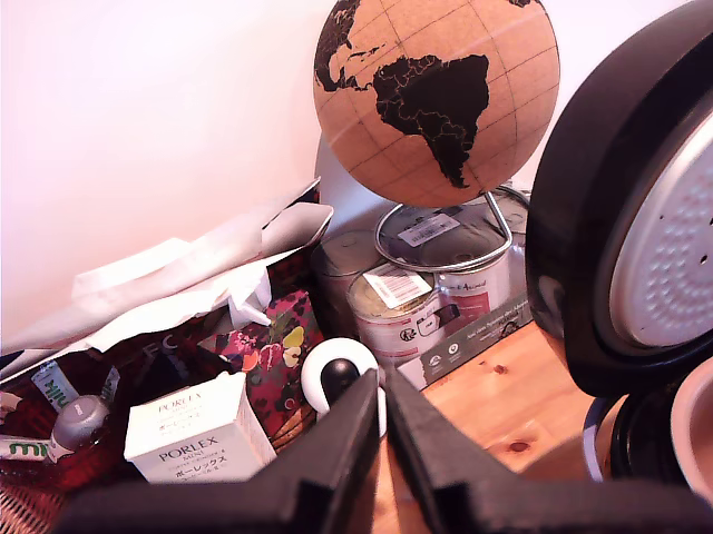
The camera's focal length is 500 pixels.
range to the spot at pixel [601, 256] - 9 inches
range to the spot at pixel [41, 225] - 21 inches
range to the spot at pixel [94, 80] - 19 inches
range to the spot at pixel [263, 134] - 23 inches
range to the spot at pixel [387, 217] - 26 inches
range to the spot at pixel [651, 436] - 12 inches
depth reading for the spot at pixel [440, 240] - 23 inches
